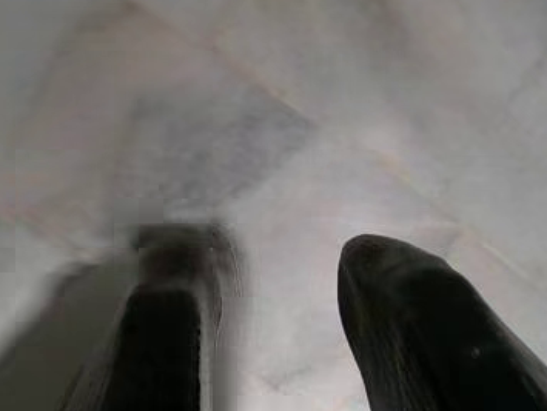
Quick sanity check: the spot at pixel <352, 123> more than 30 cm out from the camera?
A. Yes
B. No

A. Yes

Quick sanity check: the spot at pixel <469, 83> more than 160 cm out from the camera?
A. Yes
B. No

B. No

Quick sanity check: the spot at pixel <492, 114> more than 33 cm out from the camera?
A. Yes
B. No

A. Yes

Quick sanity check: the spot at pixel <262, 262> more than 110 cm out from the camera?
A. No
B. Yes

A. No

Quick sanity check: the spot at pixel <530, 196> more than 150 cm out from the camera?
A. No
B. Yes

A. No

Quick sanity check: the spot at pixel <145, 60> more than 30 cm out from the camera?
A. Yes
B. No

A. Yes

